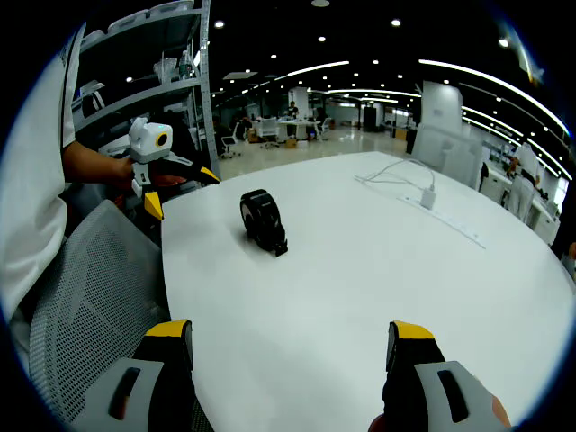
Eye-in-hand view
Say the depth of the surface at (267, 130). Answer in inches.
167.3 in
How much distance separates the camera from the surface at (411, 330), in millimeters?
81 mm
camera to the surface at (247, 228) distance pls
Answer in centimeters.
34.6 cm
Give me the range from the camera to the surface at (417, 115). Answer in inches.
139.6 in
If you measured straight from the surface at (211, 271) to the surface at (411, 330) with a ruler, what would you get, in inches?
11.1 in
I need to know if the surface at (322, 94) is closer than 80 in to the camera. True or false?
false
